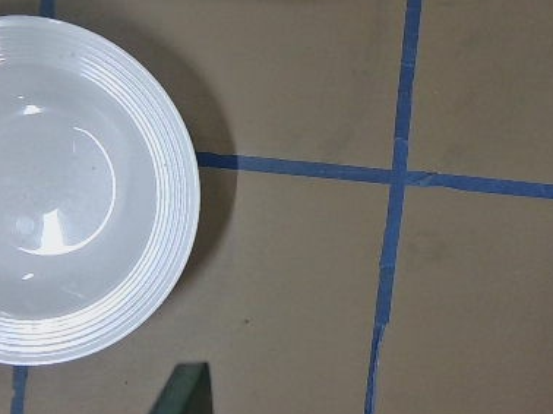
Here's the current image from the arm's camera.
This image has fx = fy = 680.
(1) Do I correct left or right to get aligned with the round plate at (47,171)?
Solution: left
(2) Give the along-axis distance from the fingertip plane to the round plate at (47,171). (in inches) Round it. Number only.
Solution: 12
